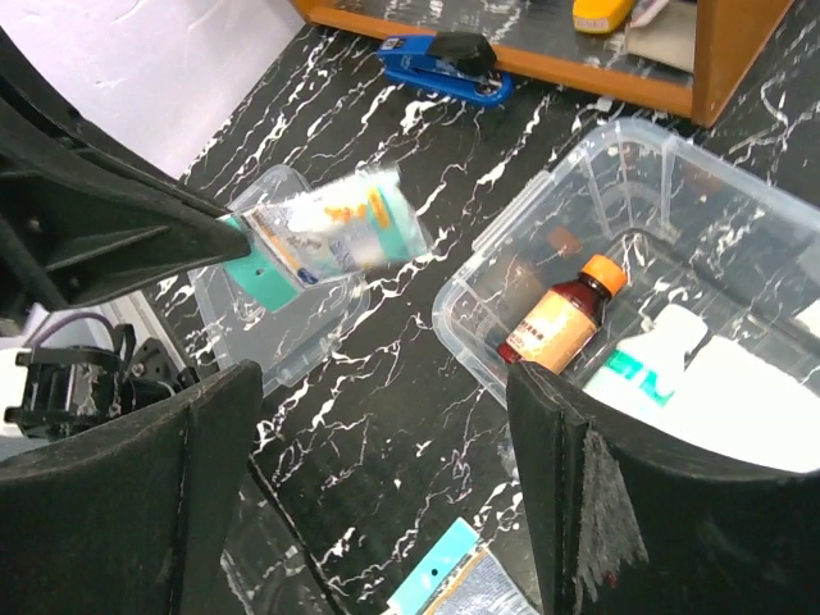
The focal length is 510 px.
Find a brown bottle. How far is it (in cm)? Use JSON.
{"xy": [568, 314], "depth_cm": 33.5}
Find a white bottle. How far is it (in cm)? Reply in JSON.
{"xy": [638, 378], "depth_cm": 30.4}
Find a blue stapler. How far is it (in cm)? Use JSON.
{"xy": [449, 63], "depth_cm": 45.6}
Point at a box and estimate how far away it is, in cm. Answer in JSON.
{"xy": [710, 240], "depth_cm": 30.9}
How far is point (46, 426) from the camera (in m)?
0.39
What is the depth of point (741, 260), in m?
0.30
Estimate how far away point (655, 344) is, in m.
0.31
